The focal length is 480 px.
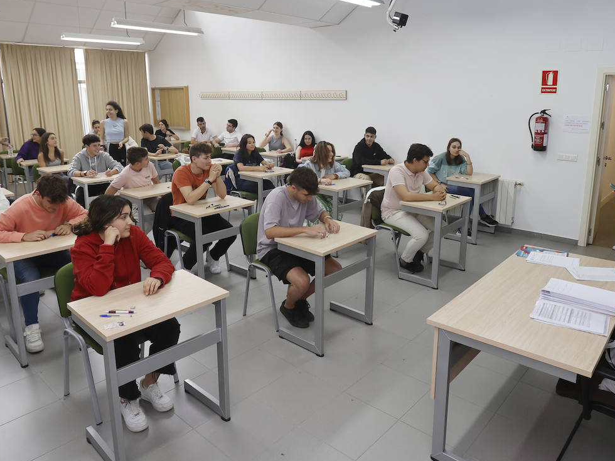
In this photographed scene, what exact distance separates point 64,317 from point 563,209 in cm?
543

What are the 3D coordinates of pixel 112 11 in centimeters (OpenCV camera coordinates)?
(-366, -413, 927)

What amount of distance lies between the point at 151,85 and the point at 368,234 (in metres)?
9.95

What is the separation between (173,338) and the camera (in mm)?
2646

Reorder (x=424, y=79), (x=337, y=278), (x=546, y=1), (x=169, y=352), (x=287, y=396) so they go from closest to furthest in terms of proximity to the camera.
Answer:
1. (x=169, y=352)
2. (x=287, y=396)
3. (x=337, y=278)
4. (x=546, y=1)
5. (x=424, y=79)

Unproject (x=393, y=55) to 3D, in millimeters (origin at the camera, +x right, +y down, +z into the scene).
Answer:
(1259, -2545, 6948)

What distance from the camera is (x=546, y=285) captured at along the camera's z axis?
2453 millimetres

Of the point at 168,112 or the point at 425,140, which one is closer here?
the point at 425,140

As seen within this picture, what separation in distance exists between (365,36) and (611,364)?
6303 mm

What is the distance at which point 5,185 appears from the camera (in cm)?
907

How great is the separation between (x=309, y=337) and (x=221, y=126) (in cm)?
744

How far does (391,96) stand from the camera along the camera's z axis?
7121mm

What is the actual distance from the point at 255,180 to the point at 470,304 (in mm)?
4420

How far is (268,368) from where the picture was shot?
315 cm

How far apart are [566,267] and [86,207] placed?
215 inches

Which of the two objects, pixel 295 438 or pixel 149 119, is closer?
pixel 295 438

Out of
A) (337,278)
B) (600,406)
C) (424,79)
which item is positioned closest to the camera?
(600,406)

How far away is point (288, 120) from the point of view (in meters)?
8.74

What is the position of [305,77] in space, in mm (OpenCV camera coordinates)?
(-31, -2628, 8280)

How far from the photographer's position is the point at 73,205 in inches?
142

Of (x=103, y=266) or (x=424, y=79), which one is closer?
(x=103, y=266)

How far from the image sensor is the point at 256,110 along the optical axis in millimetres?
9266

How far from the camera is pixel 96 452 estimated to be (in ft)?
8.00
